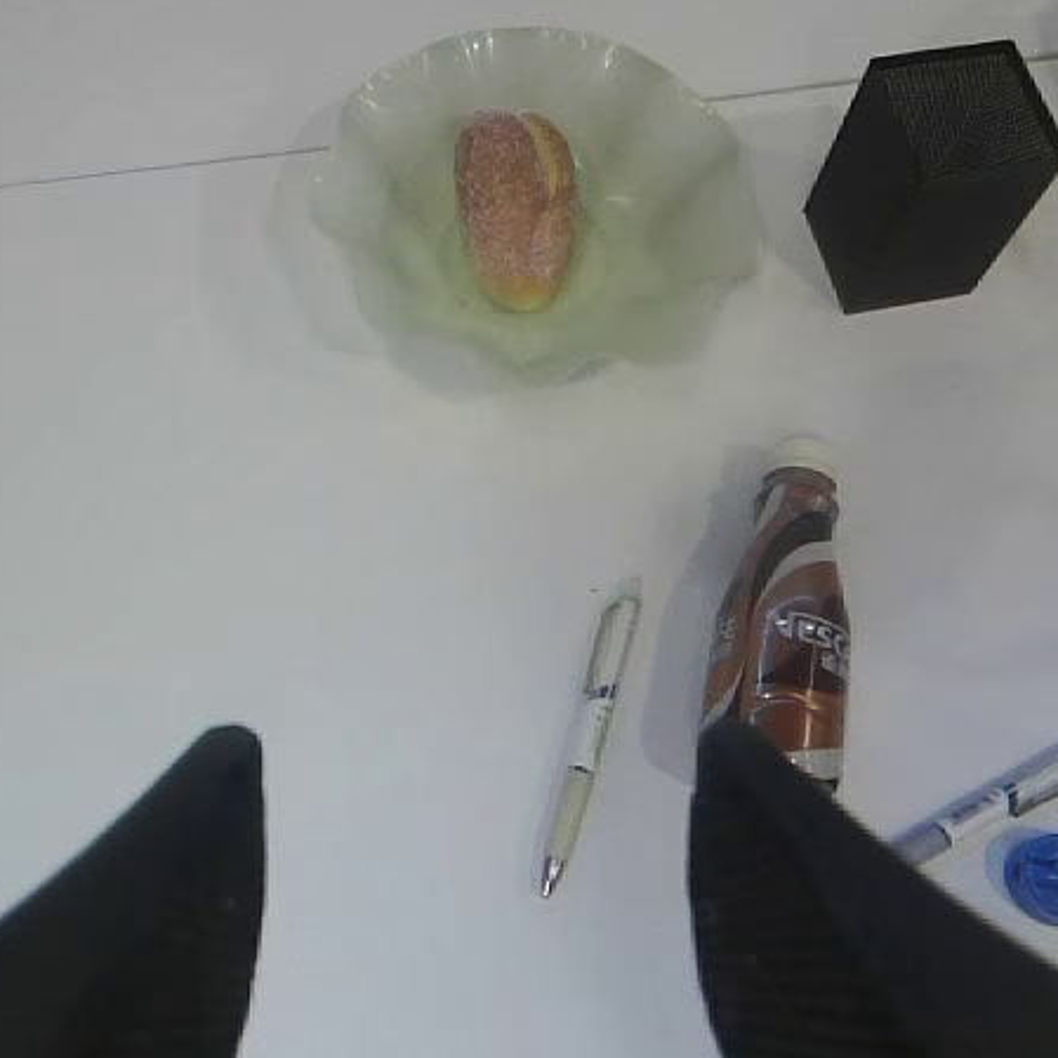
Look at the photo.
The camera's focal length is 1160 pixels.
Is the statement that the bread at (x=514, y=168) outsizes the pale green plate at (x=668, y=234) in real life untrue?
yes
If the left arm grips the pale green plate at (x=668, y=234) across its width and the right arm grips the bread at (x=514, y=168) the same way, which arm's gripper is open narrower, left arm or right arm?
right arm
